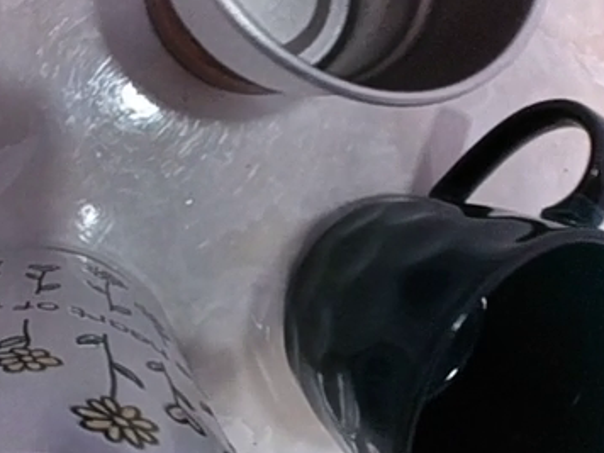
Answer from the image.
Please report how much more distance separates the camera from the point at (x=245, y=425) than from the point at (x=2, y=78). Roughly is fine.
45 mm behind.

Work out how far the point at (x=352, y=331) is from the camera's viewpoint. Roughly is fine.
Maybe 142 mm.

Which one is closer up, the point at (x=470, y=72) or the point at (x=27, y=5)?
Pretty sure it's the point at (x=470, y=72).

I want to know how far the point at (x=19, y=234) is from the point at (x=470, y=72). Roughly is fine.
Straight line: 127 mm.

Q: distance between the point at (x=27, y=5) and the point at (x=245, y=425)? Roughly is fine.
Best guess: 150 mm.

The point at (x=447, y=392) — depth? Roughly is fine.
Roughly 209 mm.

